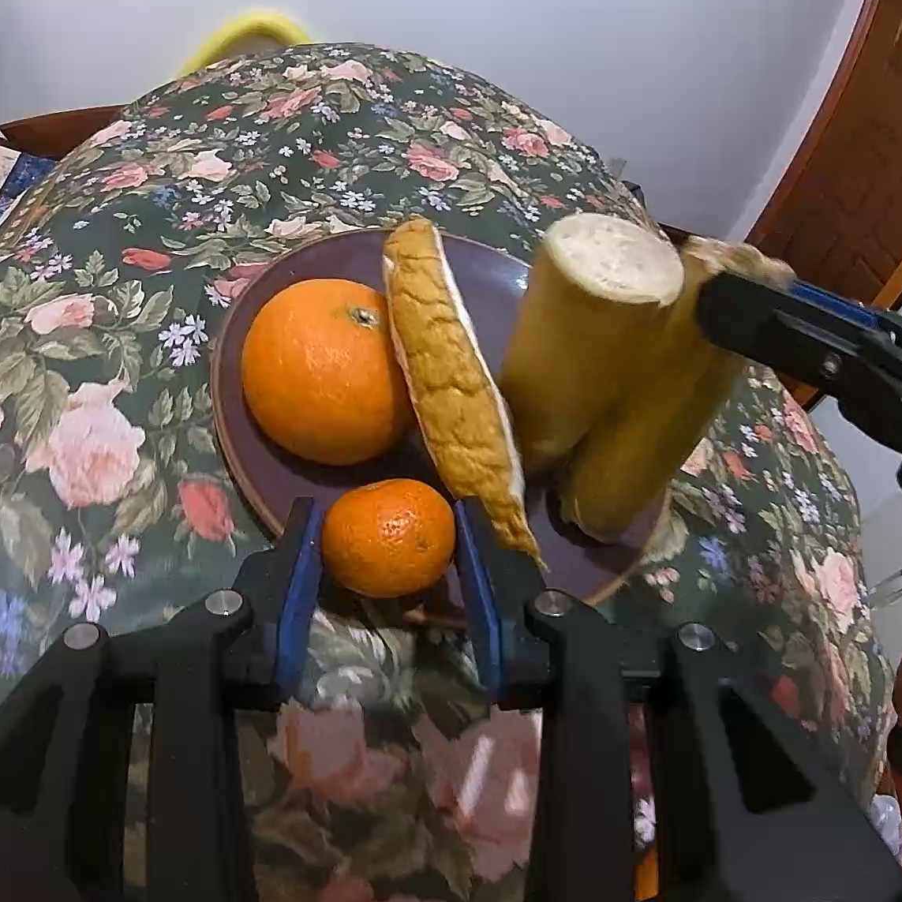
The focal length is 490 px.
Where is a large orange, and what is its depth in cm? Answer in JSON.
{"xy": [321, 380], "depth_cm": 13.8}
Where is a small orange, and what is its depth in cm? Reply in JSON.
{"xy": [387, 540], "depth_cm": 10.3}
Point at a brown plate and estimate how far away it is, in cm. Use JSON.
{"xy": [269, 477], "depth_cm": 14.8}
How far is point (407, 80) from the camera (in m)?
0.46
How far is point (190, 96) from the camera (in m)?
0.42
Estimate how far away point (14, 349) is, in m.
0.15
